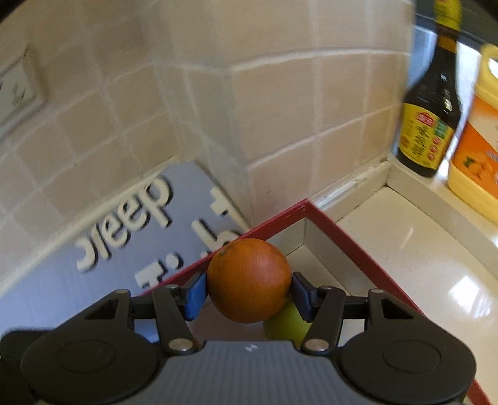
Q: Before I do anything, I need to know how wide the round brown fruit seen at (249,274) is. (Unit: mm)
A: Approximately 46 mm.
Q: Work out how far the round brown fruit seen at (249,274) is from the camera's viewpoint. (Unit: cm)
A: About 11.5 cm from the camera.
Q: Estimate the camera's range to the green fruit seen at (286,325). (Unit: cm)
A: Roughly 12.8 cm.
